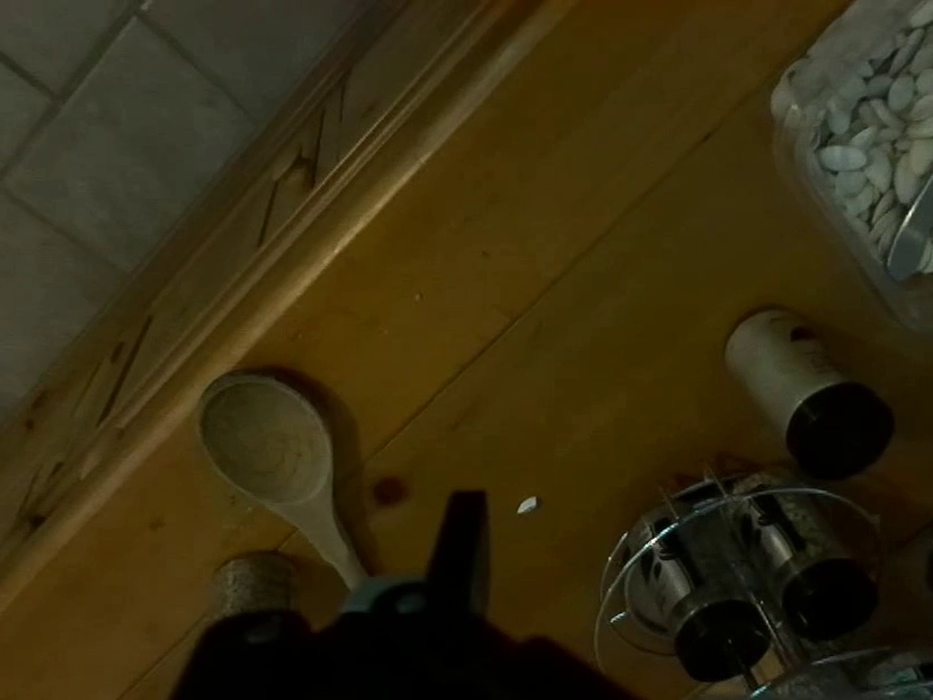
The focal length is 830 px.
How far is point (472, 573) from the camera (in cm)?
12.7
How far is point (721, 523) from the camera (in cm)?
43.7
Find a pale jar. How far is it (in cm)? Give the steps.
Position in the image: (779, 363)
Endpoints: (747, 316), (868, 467)
Size in the image = √((868 − 747)² + (467 − 316)²) = 193 px
Physical size ≈ 9.6 cm
Distance from the camera = focal length × physical size ÷ size in the image = 830 × 9.6 ÷ 193 = 41.3 cm
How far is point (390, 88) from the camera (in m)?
0.78
